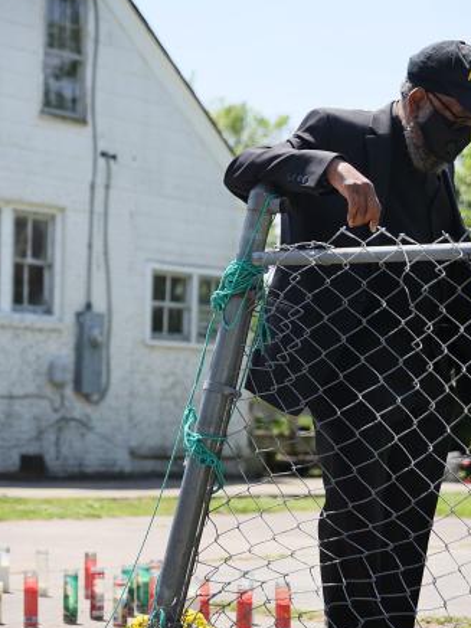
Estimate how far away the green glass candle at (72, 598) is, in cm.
788.3
